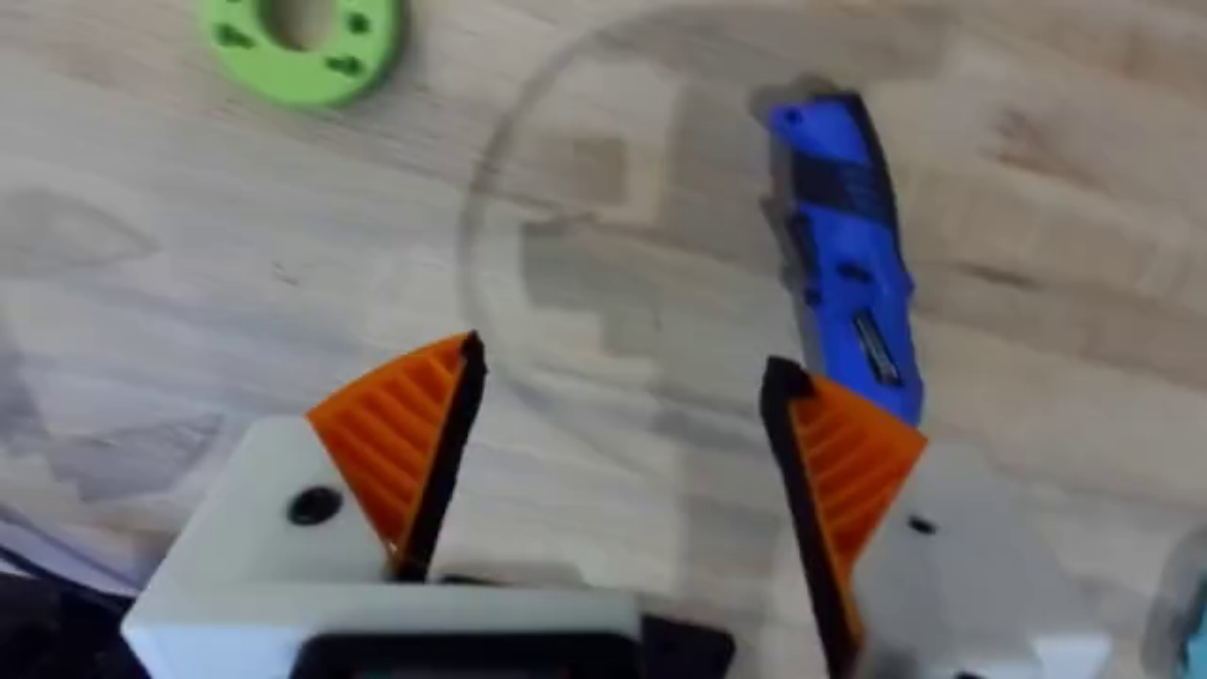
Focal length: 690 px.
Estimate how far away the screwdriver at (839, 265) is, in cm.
33.1
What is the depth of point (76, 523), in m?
0.421
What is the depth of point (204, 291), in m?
0.375
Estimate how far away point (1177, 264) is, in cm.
38.0
